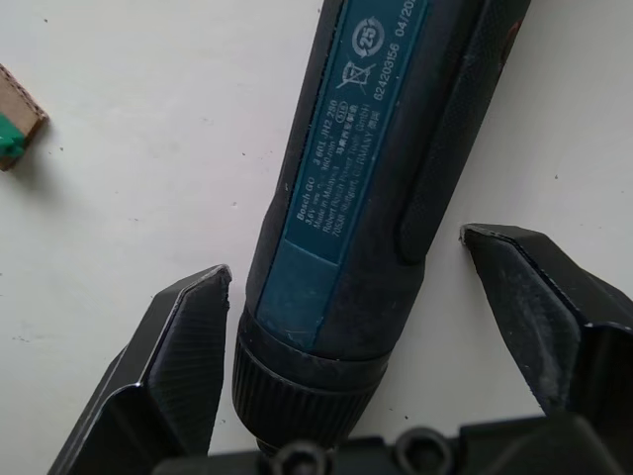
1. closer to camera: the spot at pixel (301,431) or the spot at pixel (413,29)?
The spot at pixel (413,29)
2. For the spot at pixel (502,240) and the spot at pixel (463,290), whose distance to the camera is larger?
The spot at pixel (463,290)
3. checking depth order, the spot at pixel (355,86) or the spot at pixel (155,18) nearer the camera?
The spot at pixel (355,86)
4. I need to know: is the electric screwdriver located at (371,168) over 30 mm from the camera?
Yes
